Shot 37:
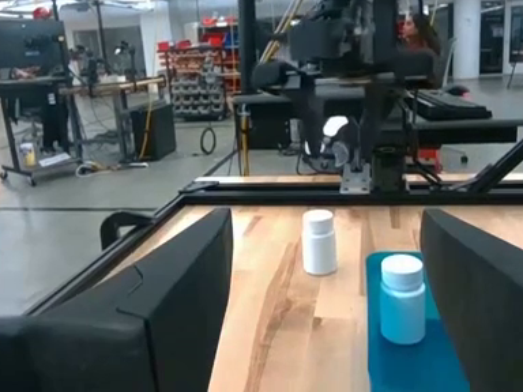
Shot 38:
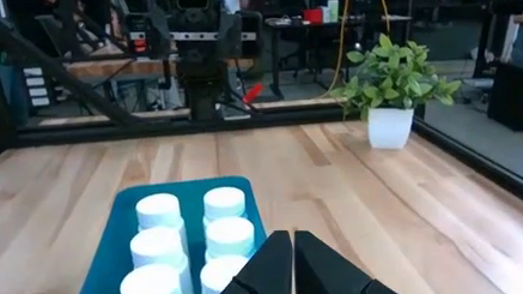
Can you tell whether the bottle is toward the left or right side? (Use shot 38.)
Left.
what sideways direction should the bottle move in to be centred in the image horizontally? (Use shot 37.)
Left.
